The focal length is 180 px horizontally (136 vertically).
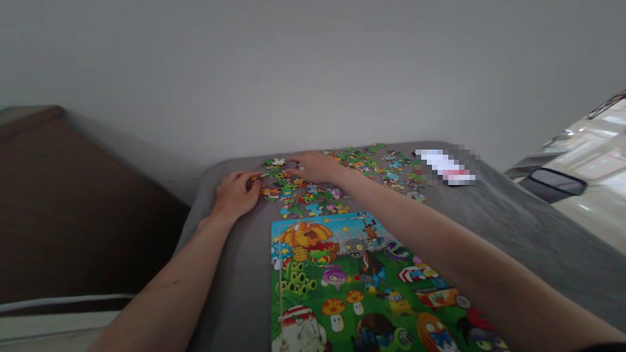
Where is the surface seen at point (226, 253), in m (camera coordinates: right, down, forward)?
(-0.131, 0.158, 0.275)

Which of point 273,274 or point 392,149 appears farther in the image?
point 392,149

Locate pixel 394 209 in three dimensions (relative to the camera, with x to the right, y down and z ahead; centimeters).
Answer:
(11.1, 6.2, 24.5)

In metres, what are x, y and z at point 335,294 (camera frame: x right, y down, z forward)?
(0.030, 0.208, 0.237)

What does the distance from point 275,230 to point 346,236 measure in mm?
121

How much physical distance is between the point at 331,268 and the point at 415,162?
0.386 meters

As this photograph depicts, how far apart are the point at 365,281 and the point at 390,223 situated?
113mm

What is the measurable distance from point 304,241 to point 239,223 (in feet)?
0.405

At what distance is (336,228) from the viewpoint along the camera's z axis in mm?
315

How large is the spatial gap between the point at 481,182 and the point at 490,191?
0.033 metres

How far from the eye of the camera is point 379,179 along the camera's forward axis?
0.413 metres

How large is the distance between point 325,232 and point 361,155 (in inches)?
11.14

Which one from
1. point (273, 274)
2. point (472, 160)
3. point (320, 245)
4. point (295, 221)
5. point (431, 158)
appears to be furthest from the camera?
point (472, 160)

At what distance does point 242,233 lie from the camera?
30.6 centimetres

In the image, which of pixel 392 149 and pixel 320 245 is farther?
pixel 392 149

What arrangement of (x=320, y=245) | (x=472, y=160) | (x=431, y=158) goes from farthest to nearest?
1. (x=472, y=160)
2. (x=431, y=158)
3. (x=320, y=245)

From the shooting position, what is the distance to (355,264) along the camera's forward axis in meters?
0.267

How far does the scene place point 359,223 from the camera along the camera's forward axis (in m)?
0.323

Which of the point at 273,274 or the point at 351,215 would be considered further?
the point at 351,215

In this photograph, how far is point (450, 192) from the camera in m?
0.381

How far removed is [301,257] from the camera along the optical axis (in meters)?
0.275

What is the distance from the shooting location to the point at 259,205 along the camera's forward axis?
35.5 centimetres

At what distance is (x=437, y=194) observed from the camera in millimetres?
376
